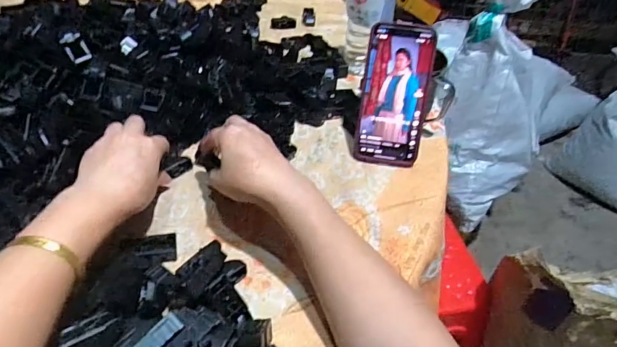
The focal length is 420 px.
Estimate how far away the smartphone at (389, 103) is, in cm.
49.2
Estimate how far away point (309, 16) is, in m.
0.762
